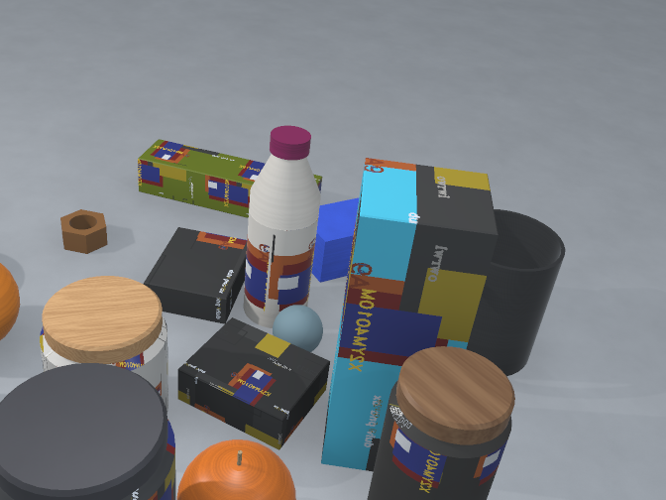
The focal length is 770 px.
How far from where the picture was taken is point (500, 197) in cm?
85.8

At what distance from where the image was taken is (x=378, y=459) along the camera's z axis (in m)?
0.45

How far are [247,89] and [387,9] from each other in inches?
18.02

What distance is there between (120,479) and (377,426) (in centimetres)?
20.9

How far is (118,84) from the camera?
0.99 m

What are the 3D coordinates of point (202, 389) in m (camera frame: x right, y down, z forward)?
(-0.091, 0.098, 0.539)

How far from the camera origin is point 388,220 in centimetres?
41.3

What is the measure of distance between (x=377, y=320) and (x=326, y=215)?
0.26m

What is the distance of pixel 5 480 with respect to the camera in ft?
1.07

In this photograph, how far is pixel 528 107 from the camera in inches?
42.27

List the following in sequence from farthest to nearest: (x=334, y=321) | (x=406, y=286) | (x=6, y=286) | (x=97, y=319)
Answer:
1. (x=334, y=321)
2. (x=6, y=286)
3. (x=97, y=319)
4. (x=406, y=286)

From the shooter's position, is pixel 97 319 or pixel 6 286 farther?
pixel 6 286

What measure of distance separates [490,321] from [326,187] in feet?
0.99

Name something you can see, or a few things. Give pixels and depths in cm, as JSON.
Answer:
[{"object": "ball", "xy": [298, 326], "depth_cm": 58.7}, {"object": "box", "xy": [199, 275], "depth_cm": 63.8}, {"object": "bottle", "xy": [281, 228], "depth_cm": 57.9}]

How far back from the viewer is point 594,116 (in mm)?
1072

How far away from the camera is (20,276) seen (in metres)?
0.65

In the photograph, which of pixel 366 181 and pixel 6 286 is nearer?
pixel 366 181

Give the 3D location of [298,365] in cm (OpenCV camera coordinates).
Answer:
(-2.5, 8.4, 55.8)
